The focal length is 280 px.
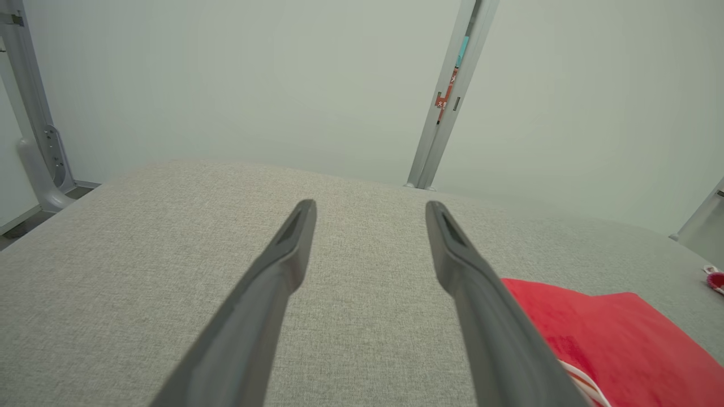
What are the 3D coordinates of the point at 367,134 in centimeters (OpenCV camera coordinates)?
(1.3, -15.5, 73.4)

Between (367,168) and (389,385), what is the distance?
2.049 feet

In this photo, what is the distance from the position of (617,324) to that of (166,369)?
35.5 centimetres

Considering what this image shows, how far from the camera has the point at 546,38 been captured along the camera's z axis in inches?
25.08

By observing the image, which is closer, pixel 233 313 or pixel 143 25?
pixel 233 313

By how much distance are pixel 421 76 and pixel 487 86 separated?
169 mm

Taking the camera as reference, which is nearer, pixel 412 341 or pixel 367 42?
pixel 412 341

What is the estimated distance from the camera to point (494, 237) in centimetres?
37.7

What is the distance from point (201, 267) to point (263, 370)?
223 mm

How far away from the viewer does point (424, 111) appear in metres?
0.710

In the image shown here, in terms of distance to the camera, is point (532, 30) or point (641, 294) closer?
point (641, 294)

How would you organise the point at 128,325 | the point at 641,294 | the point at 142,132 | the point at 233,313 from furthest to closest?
the point at 142,132
the point at 641,294
the point at 128,325
the point at 233,313

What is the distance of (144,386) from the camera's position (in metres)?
0.162

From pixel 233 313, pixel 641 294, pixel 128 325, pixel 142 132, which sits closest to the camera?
pixel 233 313

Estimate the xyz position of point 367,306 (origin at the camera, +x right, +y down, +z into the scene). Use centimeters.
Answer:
(0.4, 9.9, 24.1)

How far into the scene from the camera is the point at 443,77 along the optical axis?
2.203 ft

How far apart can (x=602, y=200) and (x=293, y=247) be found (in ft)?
3.590

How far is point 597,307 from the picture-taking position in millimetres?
247

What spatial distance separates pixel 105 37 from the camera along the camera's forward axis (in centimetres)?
60.8

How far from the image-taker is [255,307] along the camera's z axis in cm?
6.3

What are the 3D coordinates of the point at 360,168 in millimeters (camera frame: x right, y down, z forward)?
(-8, -69, 781)

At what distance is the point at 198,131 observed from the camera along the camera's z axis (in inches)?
28.33

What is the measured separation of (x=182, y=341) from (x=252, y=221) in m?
0.141
